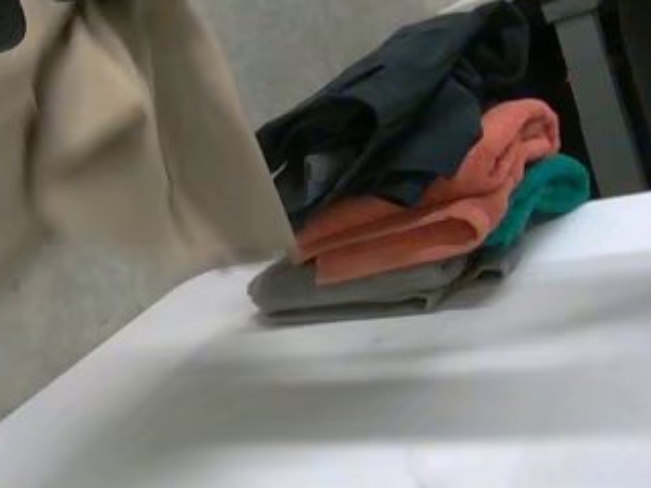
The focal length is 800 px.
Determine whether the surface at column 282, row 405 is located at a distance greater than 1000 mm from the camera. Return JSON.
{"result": false}
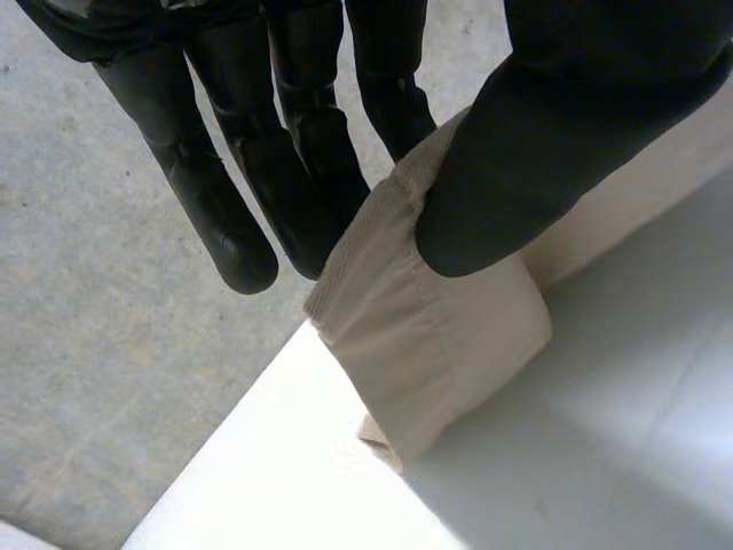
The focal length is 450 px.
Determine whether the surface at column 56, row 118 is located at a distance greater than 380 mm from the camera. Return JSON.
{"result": true}
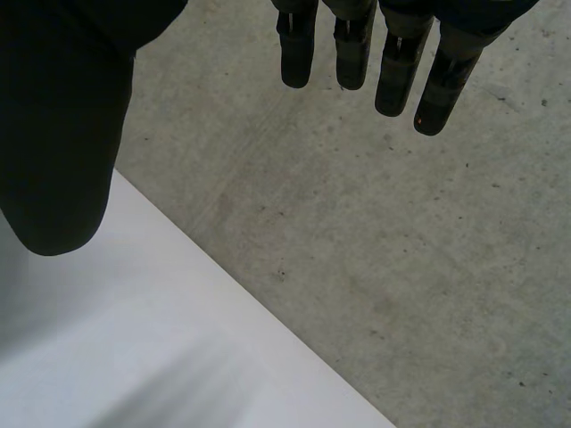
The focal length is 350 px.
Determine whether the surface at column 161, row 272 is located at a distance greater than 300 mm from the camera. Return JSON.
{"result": true}
